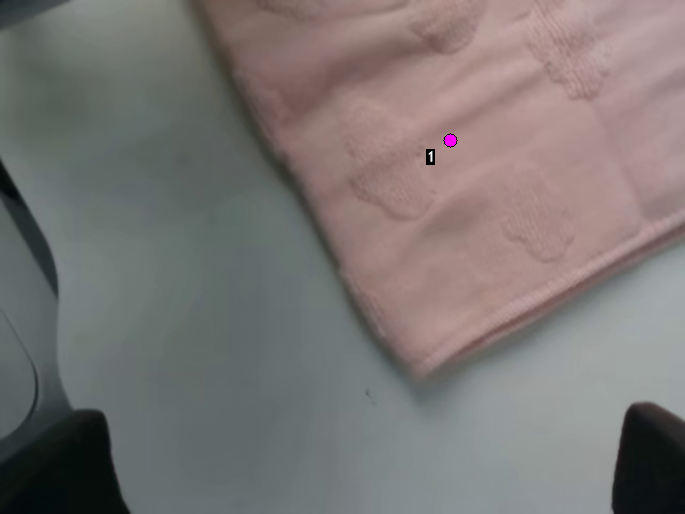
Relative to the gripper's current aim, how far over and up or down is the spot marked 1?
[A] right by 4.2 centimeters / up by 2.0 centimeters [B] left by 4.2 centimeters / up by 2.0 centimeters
[A] right by 4.2 centimeters / up by 2.0 centimeters
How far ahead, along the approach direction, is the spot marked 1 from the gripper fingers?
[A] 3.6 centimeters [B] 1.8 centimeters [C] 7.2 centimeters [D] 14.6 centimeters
[D] 14.6 centimeters
